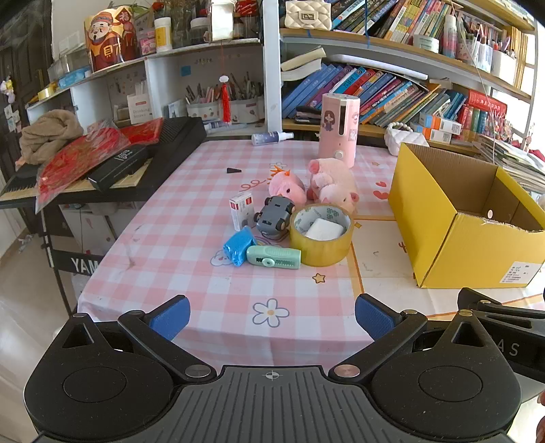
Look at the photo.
Depth reading at the spray bottle @ (271, 138) in inches? ~25.8 inches
Depth reading at the tall pink canister @ (338, 130) in inches? ~18.8 inches
Depth reading at the grey toy car @ (275, 216) in inches? ~13.4 inches
Depth reading at the yellow tape roll @ (320, 235) in inches? ~13.0 inches
Depth reading at the blue packet @ (238, 246) in inches? ~12.6 inches
Depth reading at the small white-red box @ (242, 210) in inches? ~14.0 inches
How far is the blue packet @ (238, 246) from pixel (242, 50) in inches? ~33.1 inches
Please tell me the depth of the black keyboard @ (160, 146) as seen from the camera. Measure in inches. ~22.8 inches
